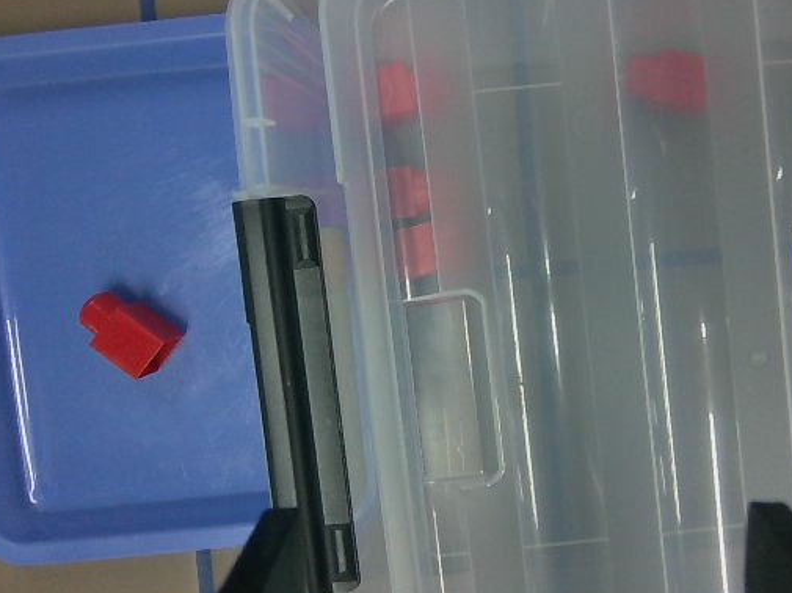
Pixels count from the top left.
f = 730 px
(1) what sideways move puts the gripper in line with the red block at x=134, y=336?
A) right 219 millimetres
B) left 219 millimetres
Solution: B
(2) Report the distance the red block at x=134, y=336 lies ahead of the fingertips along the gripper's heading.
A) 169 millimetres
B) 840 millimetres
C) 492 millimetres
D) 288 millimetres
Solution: D
